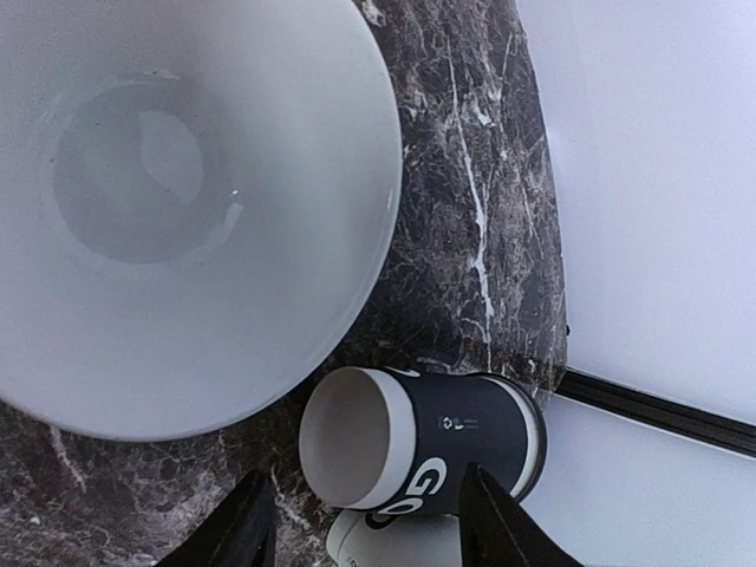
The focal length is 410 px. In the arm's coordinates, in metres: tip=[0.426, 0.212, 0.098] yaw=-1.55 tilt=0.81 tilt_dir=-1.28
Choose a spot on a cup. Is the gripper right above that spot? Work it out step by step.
Cup: pixel (390, 437)
Going straight down, the gripper lands at: (219, 378)
Error right in the image ≈ 0.038 m
Error up in the image ≈ -0.016 m
Image right, in the arm's axes = (cos(yaw), sin(yaw)) = (cos(-1.55), sin(-1.55)) = (0.021, -1.000)
Image up, in the arm's axes = (-sin(yaw), cos(yaw)) = (1.000, 0.021)
Move = error right · image right + error up · image up = 0.038 · (0.021, -1.000) + (-0.016) · (1.000, 0.021) = (-0.015, -0.038) m
Goal = tip + move = (0.426, 0.212) + (-0.015, -0.038) = (0.411, 0.174) m
Length of the move = √((-0.015)² + (-0.038)²) = 0.041 m
Lined up (within 0.02 m)? 0.041 ≥ 0.02, so no
